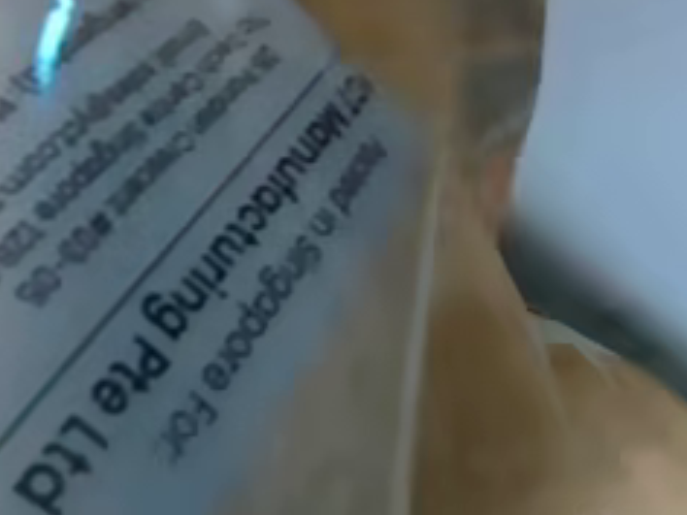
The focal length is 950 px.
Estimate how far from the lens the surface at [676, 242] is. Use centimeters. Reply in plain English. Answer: That's 41.9 centimeters.
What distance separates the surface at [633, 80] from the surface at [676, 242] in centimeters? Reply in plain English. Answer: 7.7 centimeters
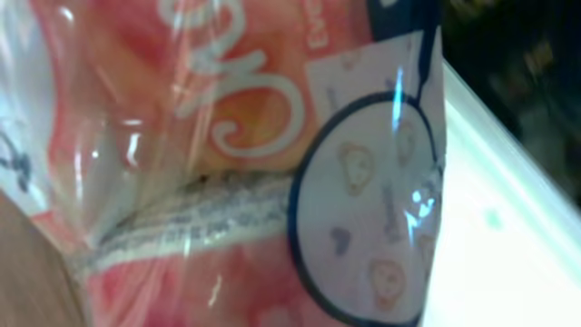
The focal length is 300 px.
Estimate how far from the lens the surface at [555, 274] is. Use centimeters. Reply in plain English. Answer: That's 34.6 centimeters.
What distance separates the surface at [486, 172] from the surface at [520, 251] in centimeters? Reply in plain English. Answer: 10.9 centimeters
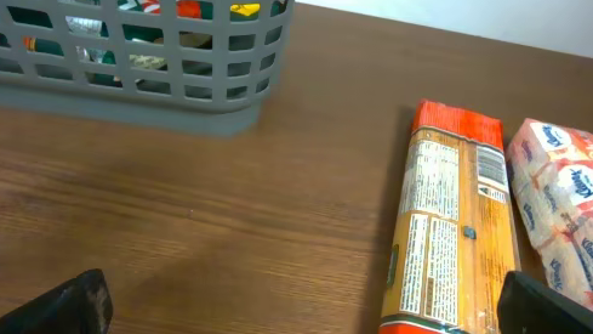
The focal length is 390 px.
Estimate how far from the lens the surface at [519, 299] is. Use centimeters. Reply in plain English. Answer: That's 8.7 centimeters.
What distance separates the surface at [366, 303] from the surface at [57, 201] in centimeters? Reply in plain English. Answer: 22.1 centimeters
